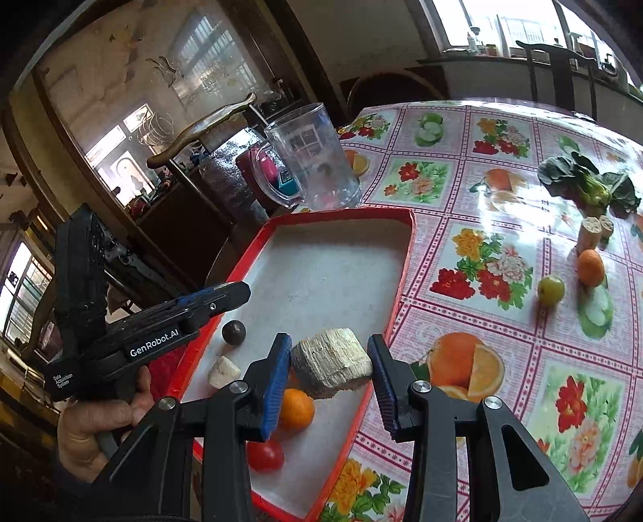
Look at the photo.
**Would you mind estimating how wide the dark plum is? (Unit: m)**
Approx. 0.027 metres.

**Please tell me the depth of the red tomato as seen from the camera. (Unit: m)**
Approx. 0.144 metres.

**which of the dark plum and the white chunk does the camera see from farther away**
The dark plum.

